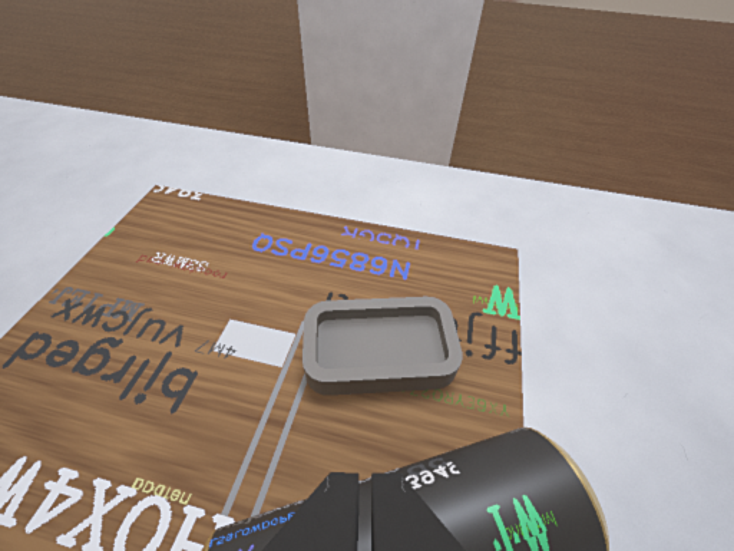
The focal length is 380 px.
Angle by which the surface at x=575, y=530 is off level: 25 degrees
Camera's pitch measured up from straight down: 41 degrees
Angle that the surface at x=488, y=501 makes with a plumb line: 82 degrees
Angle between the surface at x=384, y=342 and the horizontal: 0 degrees
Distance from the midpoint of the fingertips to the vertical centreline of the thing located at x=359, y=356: 91 millimeters
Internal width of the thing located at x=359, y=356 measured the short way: 37 millimeters
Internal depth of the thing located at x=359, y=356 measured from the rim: 10 millimeters
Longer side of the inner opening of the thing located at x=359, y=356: 71 millimeters
